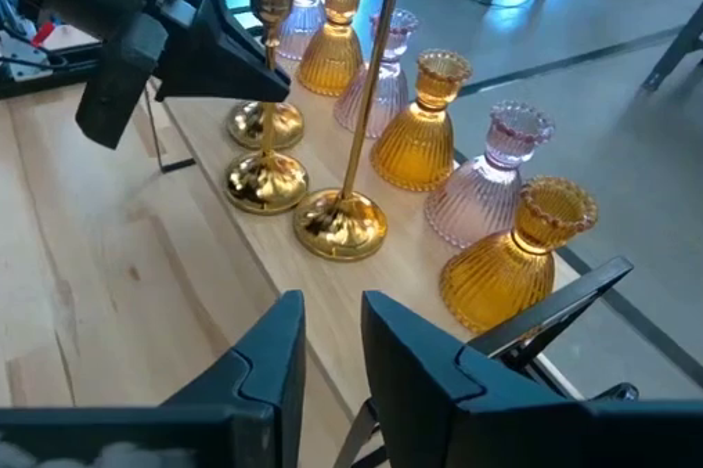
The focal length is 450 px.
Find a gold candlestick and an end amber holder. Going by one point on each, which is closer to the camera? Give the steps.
Gold candlestick: pixel (339, 222), depth ≈ 31.1 cm
End amber holder: pixel (497, 277), depth ≈ 26.5 cm
Compare the depths: 26.5 < 31.1
Closer: end amber holder
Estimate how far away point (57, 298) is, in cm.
43.4
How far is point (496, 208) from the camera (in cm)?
30.5
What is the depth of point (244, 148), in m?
0.373
